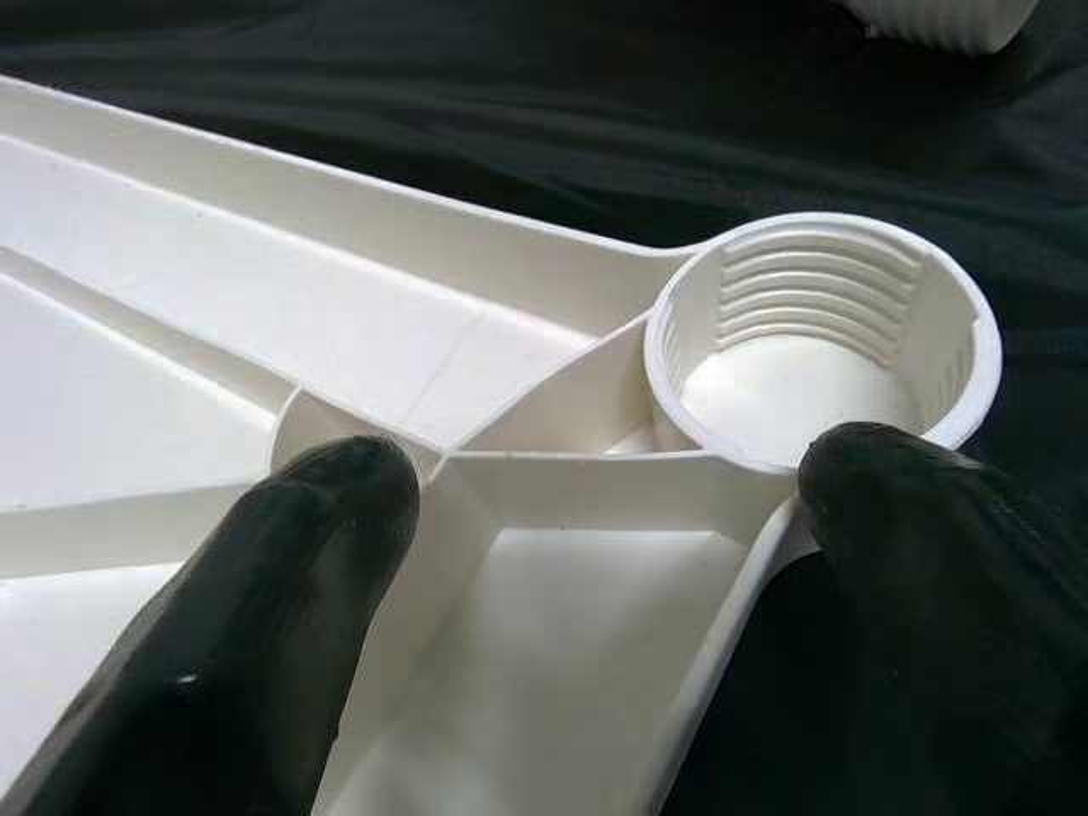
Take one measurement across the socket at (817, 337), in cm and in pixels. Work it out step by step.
Physical size ≈ 5.6 cm
Endpoints: (644, 358), (994, 317)
Size in the image = √((994 − 644)² + (358 − 317)²) = 352 px
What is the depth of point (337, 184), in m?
0.201
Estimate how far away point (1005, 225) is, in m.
0.155
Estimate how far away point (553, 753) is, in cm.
11.4
